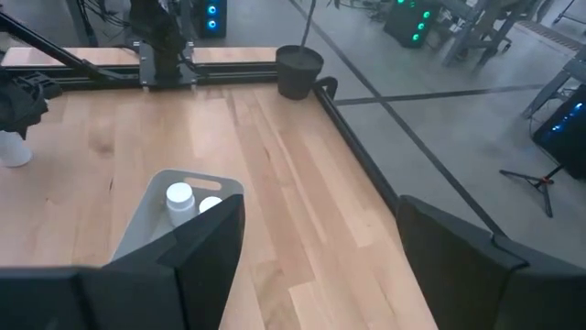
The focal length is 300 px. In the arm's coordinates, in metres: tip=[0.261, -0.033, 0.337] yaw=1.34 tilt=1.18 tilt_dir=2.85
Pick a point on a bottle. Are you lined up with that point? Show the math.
Bottle: pixel (181, 210)
Going straight down, the gripper lands: below the image
Offset right in the image ≈ -0.135 m
Offset up in the image ≈ 0.206 m
Image right, in the arm's axes = (cos(yaw), sin(yaw)) = (cos(1.34), sin(1.34)) = (0.229, 0.973)
Image up, in the arm's axes = (-sin(yaw), cos(yaw)) = (-0.973, 0.229)
Move = offset right × image right + offset up × image up = -0.135 × (0.229, 0.973) + 0.206 × (-0.973, 0.229) = (-0.231, -0.084) m
New position = tip + move = (0.261, -0.033) + (-0.231, -0.084) = (0.030, -0.117) m
Distance to move = √((-0.231)² + (-0.084)²) = 0.246 m
Lined up (within 0.02 m)? 0.246 ≥ 0.02, so no
